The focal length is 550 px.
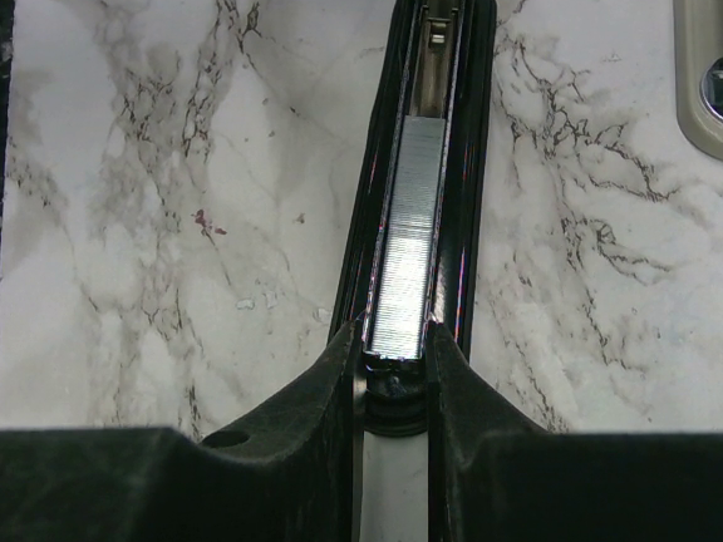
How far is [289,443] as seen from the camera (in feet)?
0.233

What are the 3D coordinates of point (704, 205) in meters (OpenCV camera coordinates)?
(0.108, -0.021, 0.160)

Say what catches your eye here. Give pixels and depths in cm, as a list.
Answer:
- black stapler (476,87): 16.8 cm

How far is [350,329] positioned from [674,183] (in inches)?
4.50

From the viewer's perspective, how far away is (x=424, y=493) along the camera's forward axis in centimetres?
15.0

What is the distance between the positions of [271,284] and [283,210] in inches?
1.03

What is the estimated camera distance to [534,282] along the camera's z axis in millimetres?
163

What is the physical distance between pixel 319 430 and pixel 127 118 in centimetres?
17.8

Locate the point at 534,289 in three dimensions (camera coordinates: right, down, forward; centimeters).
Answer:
(5.3, 0.6, 16.3)

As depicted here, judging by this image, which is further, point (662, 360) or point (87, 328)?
point (87, 328)

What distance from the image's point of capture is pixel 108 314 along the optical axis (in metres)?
0.189

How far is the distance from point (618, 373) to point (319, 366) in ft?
0.301

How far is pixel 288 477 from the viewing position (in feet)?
0.170

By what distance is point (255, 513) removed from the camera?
0.171 feet

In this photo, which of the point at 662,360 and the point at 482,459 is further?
the point at 662,360

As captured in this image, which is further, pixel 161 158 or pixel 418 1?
pixel 161 158

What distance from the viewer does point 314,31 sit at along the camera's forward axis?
212mm

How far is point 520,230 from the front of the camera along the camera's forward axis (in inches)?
6.68
